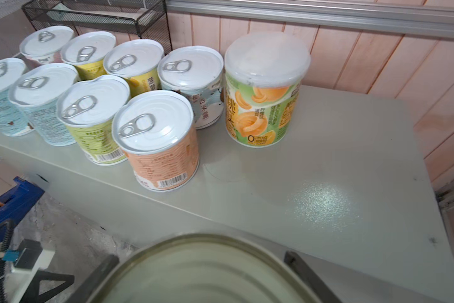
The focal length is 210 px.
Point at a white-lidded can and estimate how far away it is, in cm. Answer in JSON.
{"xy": [35, 92], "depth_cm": 23.6}
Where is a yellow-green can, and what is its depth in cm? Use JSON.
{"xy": [132, 60], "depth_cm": 25.7}
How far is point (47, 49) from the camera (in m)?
0.293
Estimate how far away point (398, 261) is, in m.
0.165
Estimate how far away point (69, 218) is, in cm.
58.3
